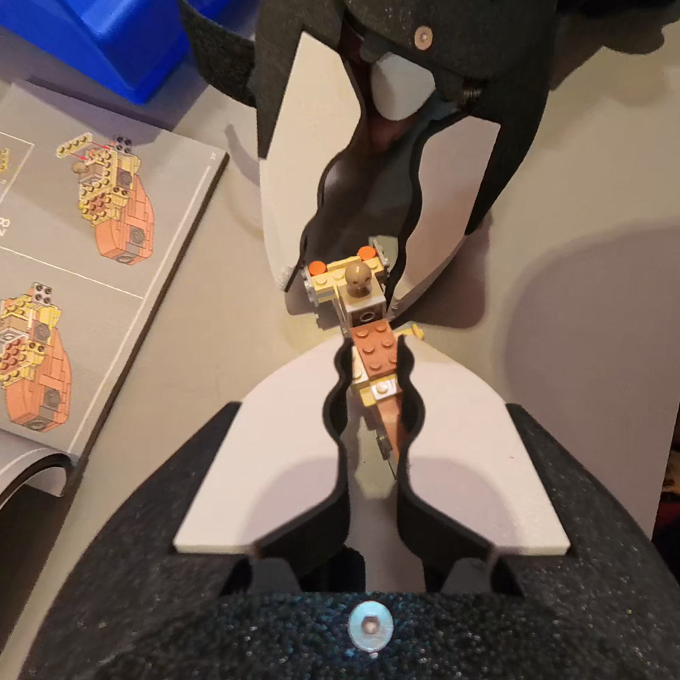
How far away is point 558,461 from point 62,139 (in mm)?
287

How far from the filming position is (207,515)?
0.067 meters

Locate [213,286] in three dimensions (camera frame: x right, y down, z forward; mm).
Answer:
(-65, -27, 211)

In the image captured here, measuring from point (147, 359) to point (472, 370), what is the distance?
16.9 cm

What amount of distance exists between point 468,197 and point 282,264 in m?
0.082

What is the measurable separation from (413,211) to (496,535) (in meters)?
0.137

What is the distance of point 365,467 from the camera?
0.597 ft

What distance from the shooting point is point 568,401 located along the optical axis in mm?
183

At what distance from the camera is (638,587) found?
0.162ft

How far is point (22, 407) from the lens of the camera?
19.6cm

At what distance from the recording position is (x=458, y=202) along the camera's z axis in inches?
5.99

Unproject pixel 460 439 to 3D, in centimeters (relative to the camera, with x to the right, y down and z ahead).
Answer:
(2.7, 2.2, 8.0)

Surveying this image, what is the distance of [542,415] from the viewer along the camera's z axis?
18.2 centimetres

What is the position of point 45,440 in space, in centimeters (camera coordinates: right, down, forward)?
(-13.9, 4.9, 19.1)

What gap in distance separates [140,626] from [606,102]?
31.5cm

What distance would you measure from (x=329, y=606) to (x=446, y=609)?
0.052ft

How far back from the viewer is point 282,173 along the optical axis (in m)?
0.150

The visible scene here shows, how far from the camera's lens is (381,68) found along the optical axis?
150 millimetres
